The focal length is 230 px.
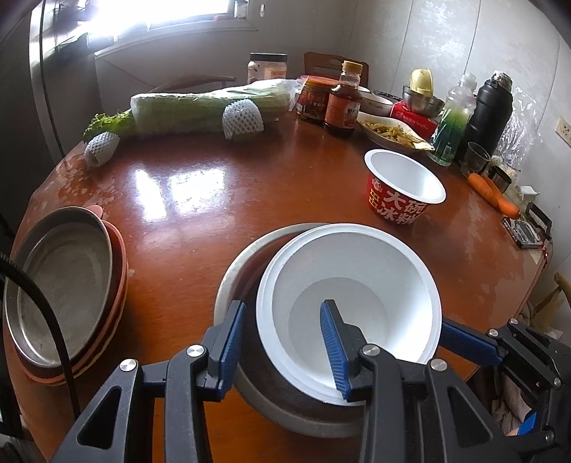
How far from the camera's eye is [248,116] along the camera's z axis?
309 millimetres

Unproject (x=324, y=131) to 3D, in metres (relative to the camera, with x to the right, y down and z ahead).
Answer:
(0.075, -0.198, 0.423)

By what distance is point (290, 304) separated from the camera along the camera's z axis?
0.137m

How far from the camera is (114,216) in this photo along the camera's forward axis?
0.218 meters

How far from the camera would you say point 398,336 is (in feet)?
0.406

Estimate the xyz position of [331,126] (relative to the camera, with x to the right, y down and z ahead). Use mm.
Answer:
(87, -200, 404)

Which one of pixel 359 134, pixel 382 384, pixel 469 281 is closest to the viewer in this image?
pixel 382 384

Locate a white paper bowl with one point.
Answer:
(348, 277)

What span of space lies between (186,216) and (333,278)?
0.537 feet

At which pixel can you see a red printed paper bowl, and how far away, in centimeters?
(401,194), 21.7 centimeters

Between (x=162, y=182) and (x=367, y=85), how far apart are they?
4.538ft

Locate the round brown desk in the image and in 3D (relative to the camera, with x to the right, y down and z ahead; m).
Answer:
[197,209], at (-0.095, -0.024, 0.237)

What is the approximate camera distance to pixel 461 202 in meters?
0.330

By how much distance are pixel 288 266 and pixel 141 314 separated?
0.419 feet

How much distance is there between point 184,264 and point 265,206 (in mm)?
107

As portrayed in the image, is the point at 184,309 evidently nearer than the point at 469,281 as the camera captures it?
Yes

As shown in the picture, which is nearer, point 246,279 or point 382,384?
point 382,384

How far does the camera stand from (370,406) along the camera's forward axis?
0.165 feet

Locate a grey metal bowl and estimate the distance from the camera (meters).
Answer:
(231,285), 0.134 meters

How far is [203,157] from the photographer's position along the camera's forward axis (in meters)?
0.310

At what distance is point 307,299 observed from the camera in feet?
0.479
